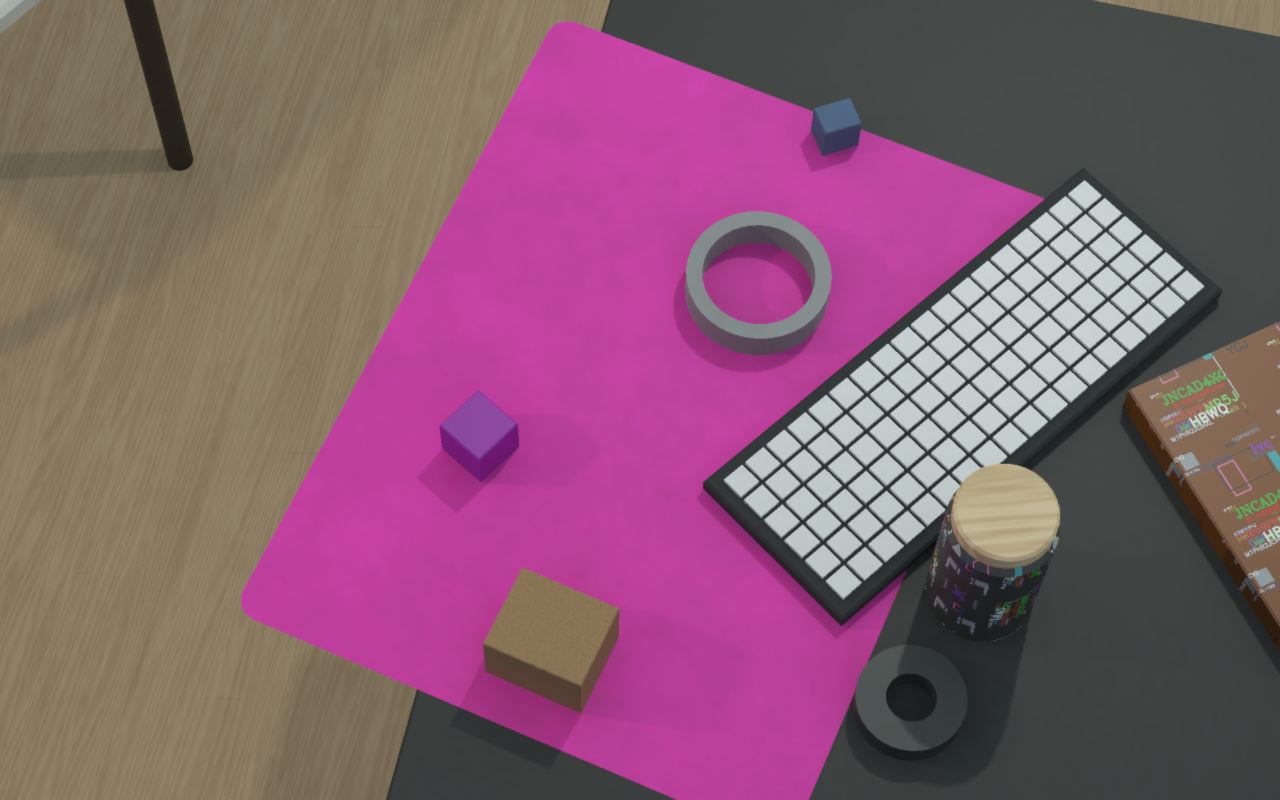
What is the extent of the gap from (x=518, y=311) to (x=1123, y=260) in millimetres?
411

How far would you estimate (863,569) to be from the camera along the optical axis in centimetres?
171.6

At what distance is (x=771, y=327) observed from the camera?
5.855ft

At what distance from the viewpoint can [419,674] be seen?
1.698 m

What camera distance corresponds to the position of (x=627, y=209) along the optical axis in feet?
6.073

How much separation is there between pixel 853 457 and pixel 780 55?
324 mm

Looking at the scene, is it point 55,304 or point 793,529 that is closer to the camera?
point 793,529

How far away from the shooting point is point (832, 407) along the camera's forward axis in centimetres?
176.7

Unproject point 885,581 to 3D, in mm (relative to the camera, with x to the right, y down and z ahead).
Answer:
(157, 116, 1717)

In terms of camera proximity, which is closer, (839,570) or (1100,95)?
(839,570)

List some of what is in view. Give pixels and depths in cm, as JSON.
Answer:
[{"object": "jar", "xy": [993, 552], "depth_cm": 159.8}, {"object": "cube", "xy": [479, 436], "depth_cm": 173.2}]

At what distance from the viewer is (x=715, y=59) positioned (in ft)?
6.257

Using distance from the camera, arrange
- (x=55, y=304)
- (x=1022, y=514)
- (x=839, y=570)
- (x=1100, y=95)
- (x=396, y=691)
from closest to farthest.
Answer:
(x=1022, y=514) → (x=839, y=570) → (x=1100, y=95) → (x=396, y=691) → (x=55, y=304)

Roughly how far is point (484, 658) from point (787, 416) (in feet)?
0.857

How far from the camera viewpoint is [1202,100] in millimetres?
1898

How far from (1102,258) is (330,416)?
1148mm

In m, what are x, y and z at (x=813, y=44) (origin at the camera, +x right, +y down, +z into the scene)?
(0.123, -0.253, 1.914)

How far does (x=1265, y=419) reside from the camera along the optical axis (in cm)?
176.1
